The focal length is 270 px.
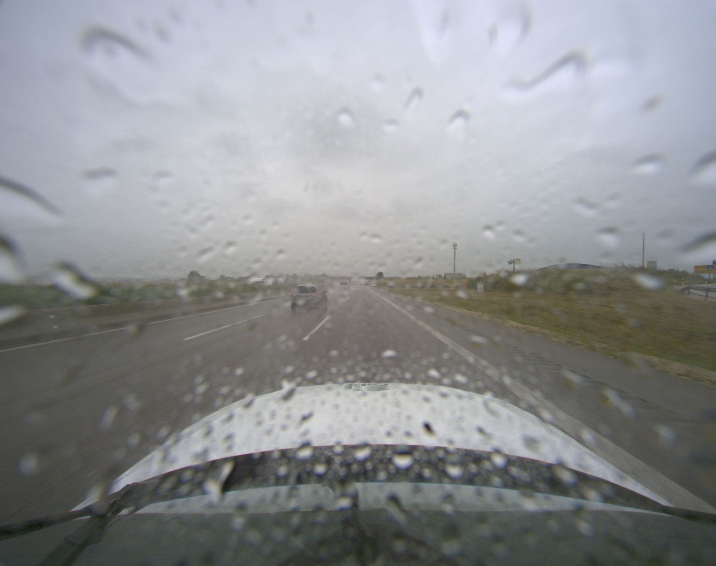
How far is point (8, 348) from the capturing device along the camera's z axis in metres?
6.63

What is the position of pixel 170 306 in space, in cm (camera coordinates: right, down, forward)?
(-1016, 132, 1414)

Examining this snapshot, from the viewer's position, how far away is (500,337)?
718 cm

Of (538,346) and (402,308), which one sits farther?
(402,308)

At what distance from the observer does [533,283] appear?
36.1m

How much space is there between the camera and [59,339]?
7663 millimetres

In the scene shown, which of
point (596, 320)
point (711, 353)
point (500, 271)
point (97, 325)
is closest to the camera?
point (711, 353)

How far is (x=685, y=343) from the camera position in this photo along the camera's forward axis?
24.3 feet

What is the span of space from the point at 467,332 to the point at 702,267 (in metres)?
83.9

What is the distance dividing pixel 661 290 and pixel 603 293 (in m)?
4.67

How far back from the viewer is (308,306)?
13.6 m

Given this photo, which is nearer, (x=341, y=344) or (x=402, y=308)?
(x=341, y=344)

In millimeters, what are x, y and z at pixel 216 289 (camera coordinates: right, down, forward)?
(-10497, 592, 19248)

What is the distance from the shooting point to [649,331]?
871cm

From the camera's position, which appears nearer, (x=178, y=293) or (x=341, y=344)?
(x=341, y=344)

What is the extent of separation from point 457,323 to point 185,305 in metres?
14.6

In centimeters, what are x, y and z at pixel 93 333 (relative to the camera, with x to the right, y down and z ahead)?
(-869, 165, 863)

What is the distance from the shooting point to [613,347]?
645 cm

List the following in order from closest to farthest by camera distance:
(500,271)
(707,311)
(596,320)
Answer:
(596,320), (707,311), (500,271)

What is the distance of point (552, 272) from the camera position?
122 feet

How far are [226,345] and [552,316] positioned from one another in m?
13.9

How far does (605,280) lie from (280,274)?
29.9m

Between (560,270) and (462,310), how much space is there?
98.0ft
